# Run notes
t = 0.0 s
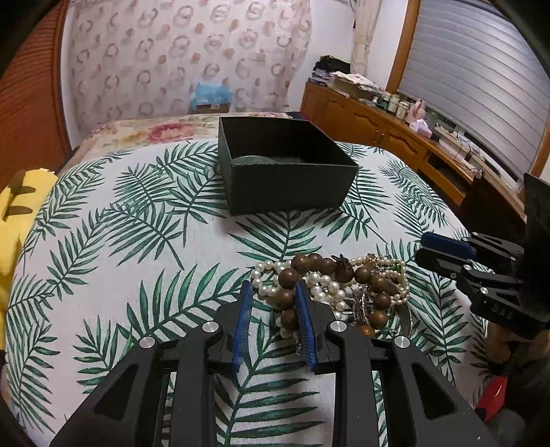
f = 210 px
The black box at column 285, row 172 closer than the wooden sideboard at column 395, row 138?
yes
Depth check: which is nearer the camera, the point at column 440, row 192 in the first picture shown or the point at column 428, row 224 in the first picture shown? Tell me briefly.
It's the point at column 428, row 224 in the first picture shown.
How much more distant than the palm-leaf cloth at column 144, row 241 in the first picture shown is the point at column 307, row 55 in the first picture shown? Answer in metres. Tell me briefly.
The point at column 307, row 55 in the first picture shown is farther by 1.429 m.
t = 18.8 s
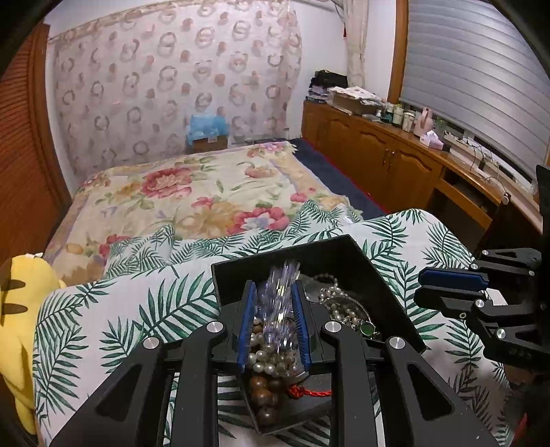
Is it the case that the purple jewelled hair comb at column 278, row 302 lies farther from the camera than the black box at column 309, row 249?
no
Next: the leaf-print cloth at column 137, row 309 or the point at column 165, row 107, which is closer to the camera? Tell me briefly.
It looks like the leaf-print cloth at column 137, row 309 is nearer.
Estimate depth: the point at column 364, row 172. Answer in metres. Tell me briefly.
Roughly 1.472 m from the viewpoint.
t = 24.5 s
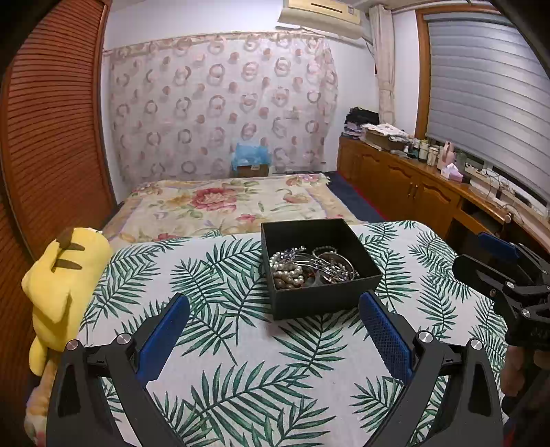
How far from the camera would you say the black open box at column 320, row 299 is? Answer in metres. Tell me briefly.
It's about 0.220 m away.
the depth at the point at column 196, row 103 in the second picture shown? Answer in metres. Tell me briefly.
The point at column 196, row 103 in the second picture shown sits about 1.506 m away.
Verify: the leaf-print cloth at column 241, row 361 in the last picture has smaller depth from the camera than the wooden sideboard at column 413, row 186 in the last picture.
yes
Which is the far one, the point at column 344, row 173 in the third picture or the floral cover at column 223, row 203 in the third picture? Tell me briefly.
The point at column 344, row 173 in the third picture is deeper.
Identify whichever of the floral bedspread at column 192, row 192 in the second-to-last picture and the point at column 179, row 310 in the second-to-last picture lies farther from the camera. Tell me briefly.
The farther one is the floral bedspread at column 192, row 192 in the second-to-last picture.
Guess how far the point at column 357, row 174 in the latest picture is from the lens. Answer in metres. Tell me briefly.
It's 1.940 m away.
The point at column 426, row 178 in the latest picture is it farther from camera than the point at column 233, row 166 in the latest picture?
no
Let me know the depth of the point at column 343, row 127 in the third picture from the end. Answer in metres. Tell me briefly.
1.582 m or so.
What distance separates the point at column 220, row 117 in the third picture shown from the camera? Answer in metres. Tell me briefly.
Estimated at 1.751 m.
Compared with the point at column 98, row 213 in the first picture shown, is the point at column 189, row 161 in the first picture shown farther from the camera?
yes
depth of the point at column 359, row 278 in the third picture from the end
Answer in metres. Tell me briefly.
Close to 0.146 m.
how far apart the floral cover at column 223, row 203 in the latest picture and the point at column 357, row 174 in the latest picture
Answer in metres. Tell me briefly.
Just about 1.439 m.
